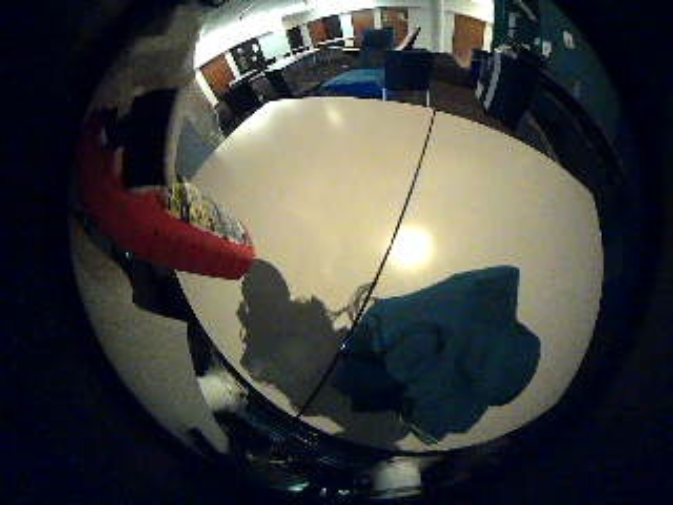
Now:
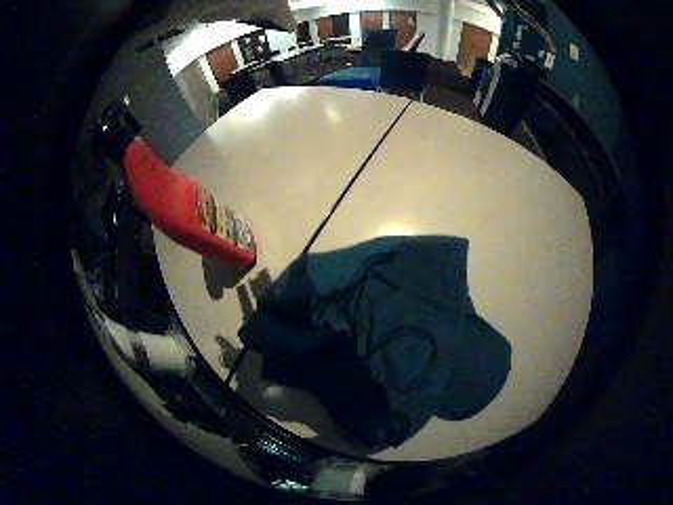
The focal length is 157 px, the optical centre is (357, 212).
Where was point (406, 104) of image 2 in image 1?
[430, 117]
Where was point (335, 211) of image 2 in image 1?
[391, 246]
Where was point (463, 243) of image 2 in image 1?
[514, 272]
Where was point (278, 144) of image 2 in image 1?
[307, 169]
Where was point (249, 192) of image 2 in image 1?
[288, 228]
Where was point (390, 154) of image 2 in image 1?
[430, 177]
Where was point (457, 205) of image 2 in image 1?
[496, 226]
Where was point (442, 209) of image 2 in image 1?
[485, 232]
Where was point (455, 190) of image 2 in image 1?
[493, 211]
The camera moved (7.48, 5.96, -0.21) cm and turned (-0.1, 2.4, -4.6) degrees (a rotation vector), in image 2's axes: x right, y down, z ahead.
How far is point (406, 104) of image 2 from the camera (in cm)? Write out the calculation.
Match in image 1: (430, 117)
Lens distortion: too large to triangulate
Depth ≈ 42.5 cm
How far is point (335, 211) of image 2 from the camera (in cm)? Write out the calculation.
Match in image 1: (391, 246)
Lens distortion: small
Without the rotation = (391, 246) rotated by (0.1, -2.4, 4.6) degrees = (381, 248)
Disparity in x = 381 - 335 = 46 px
Pixels from centre = 381 - 357 = 24 px
Depth = (focal length × move right - pixels from centre × move ahead) / disparity = (157 × 7.48 - 24 × (-0.21)) / 46 = (1174.36 - (-5.04)) / 46 = 1179.4 / 46 = 25.6 cm
